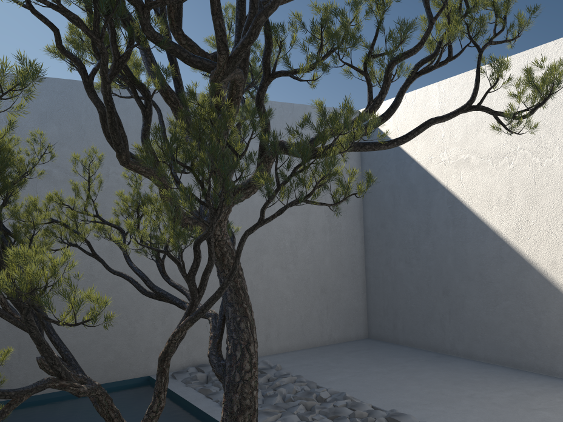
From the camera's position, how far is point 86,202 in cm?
259

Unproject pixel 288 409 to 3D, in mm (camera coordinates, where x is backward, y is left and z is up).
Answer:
(-3802, -51, -1441)

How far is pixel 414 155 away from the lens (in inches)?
227

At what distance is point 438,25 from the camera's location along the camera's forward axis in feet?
6.39

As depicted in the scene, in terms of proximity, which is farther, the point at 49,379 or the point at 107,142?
the point at 107,142

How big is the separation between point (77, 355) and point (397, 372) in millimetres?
2878

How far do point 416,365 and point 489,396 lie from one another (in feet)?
3.53

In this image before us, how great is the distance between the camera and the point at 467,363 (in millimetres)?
4961

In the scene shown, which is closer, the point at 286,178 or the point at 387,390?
the point at 286,178

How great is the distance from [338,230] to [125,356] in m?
2.76

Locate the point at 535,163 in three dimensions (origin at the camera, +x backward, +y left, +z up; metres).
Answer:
(-4.57, -2.14, 0.40)

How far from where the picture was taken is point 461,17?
1932 mm

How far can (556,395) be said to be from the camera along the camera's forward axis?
390 centimetres

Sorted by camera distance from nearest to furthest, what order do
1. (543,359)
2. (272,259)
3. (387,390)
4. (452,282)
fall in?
(387,390) < (543,359) < (452,282) < (272,259)

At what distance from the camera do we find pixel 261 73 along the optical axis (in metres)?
3.02

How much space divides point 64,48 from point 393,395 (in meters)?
3.37

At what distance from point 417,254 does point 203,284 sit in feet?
13.9

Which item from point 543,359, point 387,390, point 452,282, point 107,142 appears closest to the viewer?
point 387,390

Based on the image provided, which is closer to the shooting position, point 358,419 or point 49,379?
point 49,379

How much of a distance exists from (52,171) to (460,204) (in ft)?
12.4

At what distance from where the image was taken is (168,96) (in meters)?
2.23

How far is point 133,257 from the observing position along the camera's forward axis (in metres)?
5.04

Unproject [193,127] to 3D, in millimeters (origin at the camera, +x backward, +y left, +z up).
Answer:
(-1796, 291, 276)
